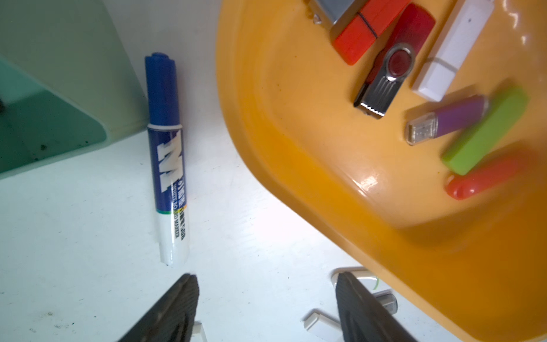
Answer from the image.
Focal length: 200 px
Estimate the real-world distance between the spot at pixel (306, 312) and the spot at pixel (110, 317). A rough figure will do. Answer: Roughly 0.18 metres.
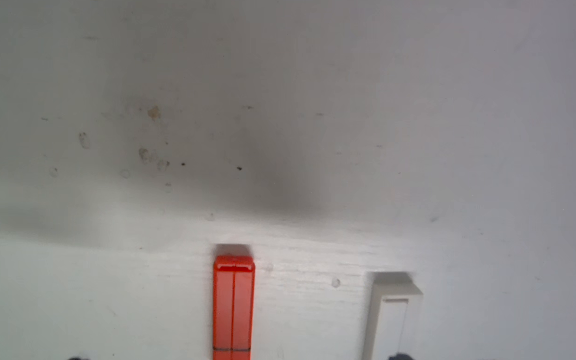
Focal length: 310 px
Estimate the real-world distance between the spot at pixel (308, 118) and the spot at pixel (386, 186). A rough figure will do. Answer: Roughly 0.04 metres.
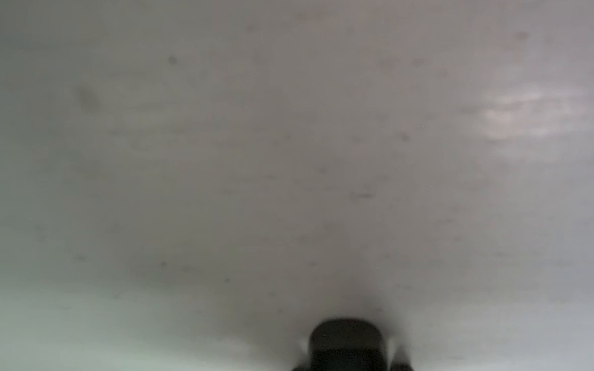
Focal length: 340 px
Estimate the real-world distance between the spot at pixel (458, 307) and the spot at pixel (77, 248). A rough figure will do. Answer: Roughly 0.08 metres.
